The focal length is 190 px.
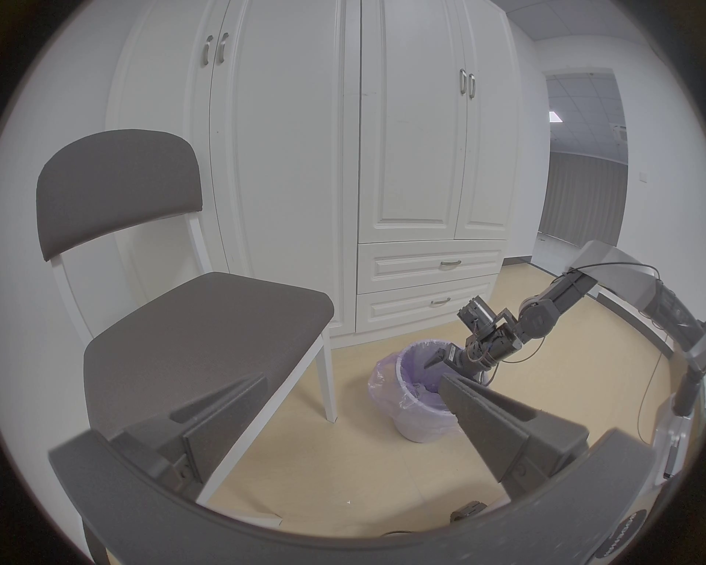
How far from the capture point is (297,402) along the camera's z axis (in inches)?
21.72

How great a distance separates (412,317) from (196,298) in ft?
2.53

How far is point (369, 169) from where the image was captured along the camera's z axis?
0.49 m

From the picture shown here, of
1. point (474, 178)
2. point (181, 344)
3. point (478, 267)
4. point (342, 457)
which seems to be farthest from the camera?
point (478, 267)

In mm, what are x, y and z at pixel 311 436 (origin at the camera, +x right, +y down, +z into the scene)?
(-121, 443, 456)

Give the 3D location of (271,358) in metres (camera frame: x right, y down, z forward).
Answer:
(-0.093, 0.085, 0.198)

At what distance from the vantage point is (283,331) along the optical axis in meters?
0.24

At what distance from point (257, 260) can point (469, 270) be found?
2.805 ft

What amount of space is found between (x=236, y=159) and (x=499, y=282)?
1843 mm

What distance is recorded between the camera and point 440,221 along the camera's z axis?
0.64 metres

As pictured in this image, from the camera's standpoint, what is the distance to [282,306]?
29.0 cm

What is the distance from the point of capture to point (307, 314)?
0.28 metres

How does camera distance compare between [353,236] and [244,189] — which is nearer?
[244,189]

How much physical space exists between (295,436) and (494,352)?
1.829ft

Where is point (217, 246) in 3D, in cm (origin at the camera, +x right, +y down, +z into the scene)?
(-38.6, -10.5, 47.0)

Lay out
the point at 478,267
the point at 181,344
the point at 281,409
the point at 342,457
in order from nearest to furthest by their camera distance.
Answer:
the point at 181,344, the point at 342,457, the point at 281,409, the point at 478,267

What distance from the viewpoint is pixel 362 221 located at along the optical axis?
0.56 meters

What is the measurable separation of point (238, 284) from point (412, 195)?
55.2cm

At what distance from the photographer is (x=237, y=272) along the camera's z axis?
1.707ft

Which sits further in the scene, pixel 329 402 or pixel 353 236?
pixel 353 236

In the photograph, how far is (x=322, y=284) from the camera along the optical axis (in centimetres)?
61.9

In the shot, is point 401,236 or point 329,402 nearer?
point 329,402

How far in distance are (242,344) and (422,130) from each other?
703 mm
